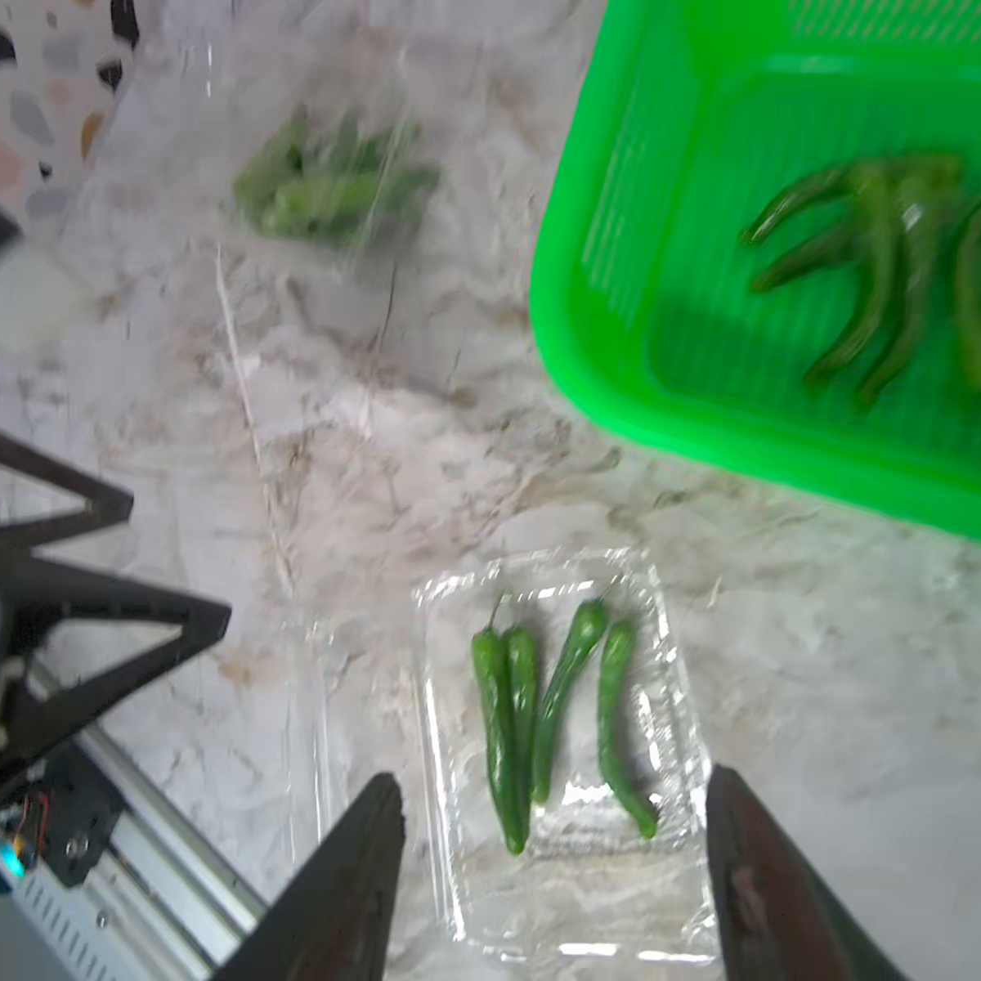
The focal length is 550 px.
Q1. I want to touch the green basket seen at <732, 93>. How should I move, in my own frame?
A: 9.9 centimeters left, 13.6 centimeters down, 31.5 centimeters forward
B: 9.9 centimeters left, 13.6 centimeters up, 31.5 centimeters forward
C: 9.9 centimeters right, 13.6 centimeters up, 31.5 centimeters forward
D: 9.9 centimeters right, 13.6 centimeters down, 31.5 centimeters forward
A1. C

